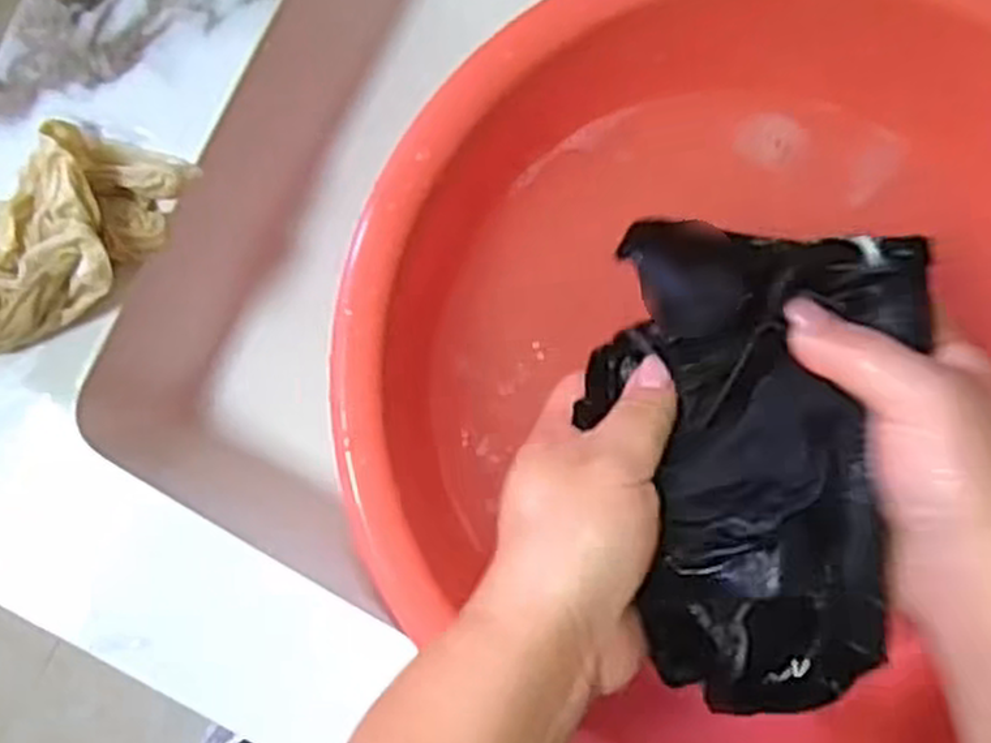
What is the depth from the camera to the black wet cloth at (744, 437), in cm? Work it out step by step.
Edge pixels: (747, 233), (747, 716)
Physical size parallel to the image plane ≈ 17.1 cm
Apparent size = 716 − 233 = 483 px
Focal length ≈ 1000 px
Depth = focal length × physical size / apparent size = 1000 × 17.1 / 483 = 35.4 cm
